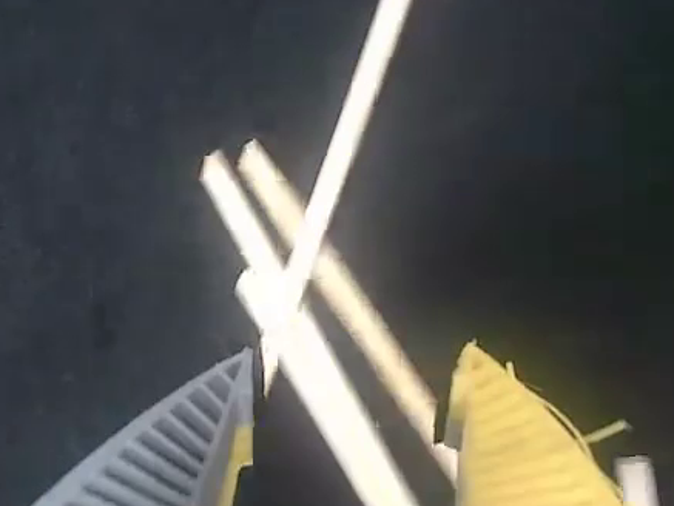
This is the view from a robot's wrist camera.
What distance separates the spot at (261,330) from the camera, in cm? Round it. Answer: The camera is 20 centimetres from the spot at (261,330).
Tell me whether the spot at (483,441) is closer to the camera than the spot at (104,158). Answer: yes
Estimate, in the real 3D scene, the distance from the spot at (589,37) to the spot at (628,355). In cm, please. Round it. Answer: Looks like 9 centimetres.
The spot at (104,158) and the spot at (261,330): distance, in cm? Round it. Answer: roughly 6 centimetres
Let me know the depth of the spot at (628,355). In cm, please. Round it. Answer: Close to 20 centimetres.
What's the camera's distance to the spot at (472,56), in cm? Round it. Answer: 18 centimetres.
